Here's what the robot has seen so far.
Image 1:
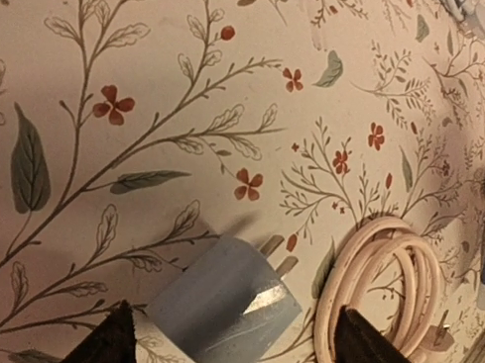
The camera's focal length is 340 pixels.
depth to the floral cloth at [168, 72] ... 0.119 m
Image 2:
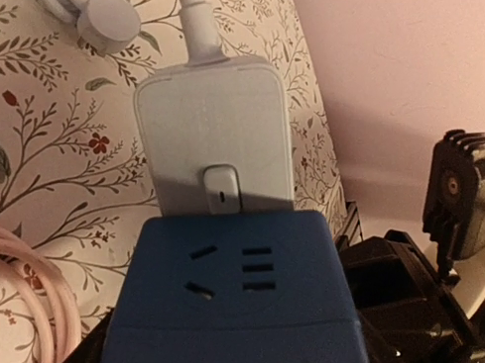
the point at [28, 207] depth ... 0.151 m
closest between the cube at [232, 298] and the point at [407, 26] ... the cube at [232, 298]
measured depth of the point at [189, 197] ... 0.102 m
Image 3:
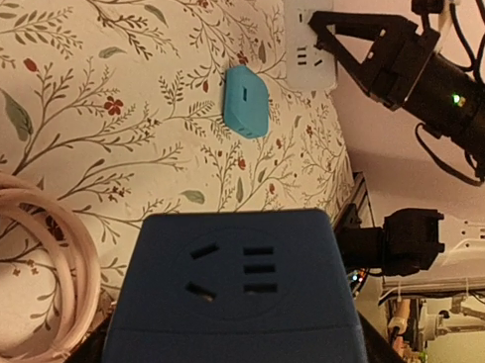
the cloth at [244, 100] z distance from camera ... 0.307 m
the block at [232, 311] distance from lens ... 0.074 m
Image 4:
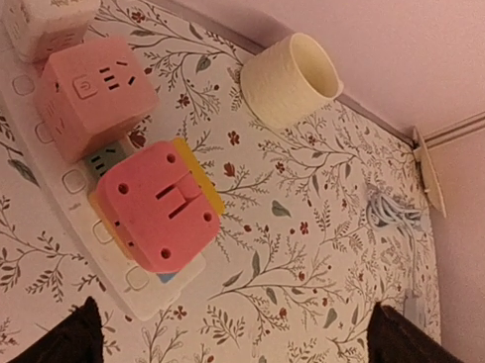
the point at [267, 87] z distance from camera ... 0.372 m
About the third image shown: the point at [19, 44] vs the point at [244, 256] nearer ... the point at [244, 256]
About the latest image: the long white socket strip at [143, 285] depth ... 0.235 m
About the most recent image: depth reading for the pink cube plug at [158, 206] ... 0.174 m
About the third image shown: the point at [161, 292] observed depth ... 0.078 m
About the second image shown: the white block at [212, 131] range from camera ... 0.091 m
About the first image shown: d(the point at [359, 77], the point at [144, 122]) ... 0.126 m
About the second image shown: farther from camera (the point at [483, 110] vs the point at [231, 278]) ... the point at [483, 110]
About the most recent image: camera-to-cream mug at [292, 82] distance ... 0.353 m
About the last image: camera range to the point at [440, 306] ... 0.696 m
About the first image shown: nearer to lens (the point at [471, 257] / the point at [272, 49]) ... the point at [272, 49]
